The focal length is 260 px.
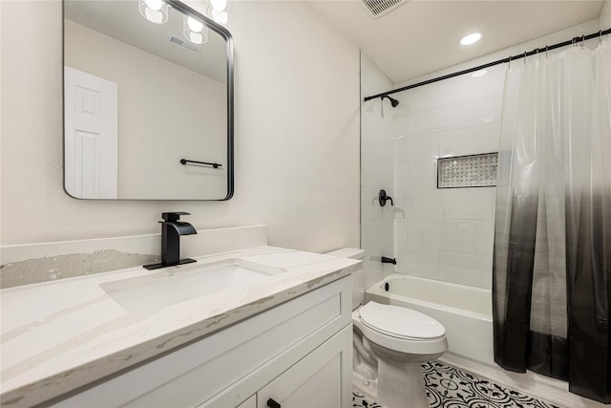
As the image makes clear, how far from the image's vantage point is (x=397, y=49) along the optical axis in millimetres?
2045

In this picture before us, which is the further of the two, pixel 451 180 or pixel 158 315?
pixel 451 180

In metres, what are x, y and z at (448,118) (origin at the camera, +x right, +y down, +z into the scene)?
(1.28, -0.76, 2.30)

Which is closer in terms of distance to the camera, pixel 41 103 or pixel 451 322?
pixel 41 103

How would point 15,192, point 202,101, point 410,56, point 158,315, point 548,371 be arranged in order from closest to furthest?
point 158,315 → point 15,192 → point 202,101 → point 548,371 → point 410,56

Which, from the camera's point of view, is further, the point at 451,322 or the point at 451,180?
the point at 451,180

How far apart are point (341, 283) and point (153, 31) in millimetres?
1115

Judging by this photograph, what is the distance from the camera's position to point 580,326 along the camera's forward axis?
1.32 meters

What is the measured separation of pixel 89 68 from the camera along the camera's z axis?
77 cm

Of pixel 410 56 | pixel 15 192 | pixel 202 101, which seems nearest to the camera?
pixel 15 192

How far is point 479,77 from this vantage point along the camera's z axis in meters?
2.16

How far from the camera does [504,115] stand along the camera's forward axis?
1.72 m

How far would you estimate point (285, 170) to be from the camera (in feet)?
4.58

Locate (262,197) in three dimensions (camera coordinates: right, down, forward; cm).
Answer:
(-21, -3, 126)

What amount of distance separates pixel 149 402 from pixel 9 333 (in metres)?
0.24

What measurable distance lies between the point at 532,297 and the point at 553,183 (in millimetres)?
675

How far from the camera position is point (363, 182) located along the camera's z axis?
207 cm

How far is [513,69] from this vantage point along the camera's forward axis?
171 centimetres

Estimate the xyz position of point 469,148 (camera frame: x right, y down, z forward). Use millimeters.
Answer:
(1402, -474, 2186)

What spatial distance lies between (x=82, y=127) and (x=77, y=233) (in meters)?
0.31

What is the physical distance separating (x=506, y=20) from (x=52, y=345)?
103 inches

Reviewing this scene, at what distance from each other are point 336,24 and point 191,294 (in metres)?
1.89

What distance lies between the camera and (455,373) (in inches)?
66.1
